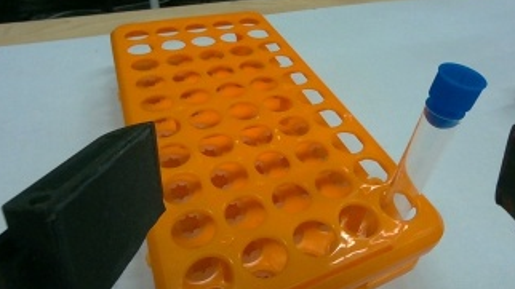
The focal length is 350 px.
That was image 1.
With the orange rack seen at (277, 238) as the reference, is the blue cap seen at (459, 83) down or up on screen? Up.
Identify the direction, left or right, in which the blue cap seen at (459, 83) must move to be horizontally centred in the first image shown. Left.
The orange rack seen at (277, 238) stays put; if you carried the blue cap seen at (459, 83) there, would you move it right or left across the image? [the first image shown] Left.
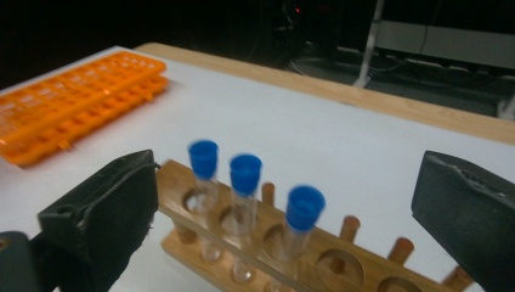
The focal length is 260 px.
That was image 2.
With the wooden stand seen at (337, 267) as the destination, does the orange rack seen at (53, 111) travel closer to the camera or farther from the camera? Closer.
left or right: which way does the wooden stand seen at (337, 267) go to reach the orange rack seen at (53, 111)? Left.
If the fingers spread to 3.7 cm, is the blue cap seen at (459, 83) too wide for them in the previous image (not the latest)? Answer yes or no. No.
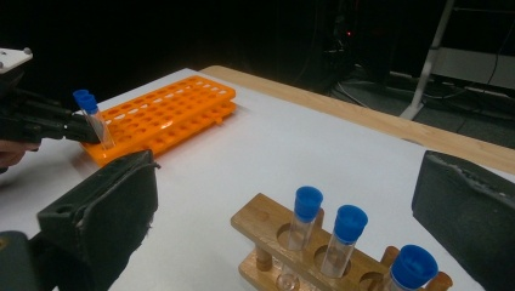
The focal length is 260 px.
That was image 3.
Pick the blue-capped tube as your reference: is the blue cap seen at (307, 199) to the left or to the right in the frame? Right.
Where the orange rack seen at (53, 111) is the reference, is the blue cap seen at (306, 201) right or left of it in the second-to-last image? Right.
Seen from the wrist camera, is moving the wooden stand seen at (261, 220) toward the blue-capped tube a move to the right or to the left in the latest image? Left.
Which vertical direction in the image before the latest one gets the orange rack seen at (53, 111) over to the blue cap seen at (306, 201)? Down.
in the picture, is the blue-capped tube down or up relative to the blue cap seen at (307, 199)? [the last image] Up.
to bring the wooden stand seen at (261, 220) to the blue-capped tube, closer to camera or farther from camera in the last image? Farther.
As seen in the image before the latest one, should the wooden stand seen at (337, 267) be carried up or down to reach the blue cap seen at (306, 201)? Up.
